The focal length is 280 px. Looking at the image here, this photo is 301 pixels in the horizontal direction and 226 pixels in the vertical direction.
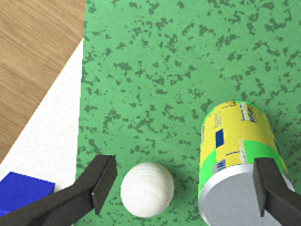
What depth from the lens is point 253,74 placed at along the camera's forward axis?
26.3 cm

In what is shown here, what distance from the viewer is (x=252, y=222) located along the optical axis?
20.9cm

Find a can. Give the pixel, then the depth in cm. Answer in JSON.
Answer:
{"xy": [233, 169], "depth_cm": 19.2}

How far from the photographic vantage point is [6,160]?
37.7cm

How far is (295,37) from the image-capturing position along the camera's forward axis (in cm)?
23.6

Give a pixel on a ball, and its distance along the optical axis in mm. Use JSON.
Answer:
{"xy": [147, 190], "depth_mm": 294}

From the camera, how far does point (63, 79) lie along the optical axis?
0.309 m

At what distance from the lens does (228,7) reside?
0.238 metres
